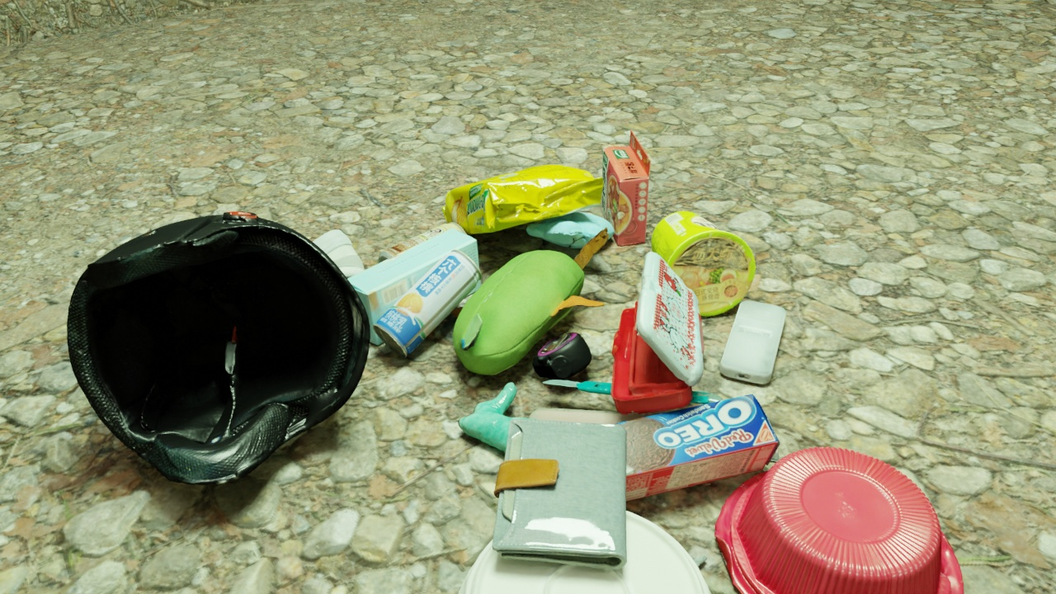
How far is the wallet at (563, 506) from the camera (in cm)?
61.0
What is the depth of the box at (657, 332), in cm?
75.6
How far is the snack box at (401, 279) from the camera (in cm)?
93.7
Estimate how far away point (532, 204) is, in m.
1.005
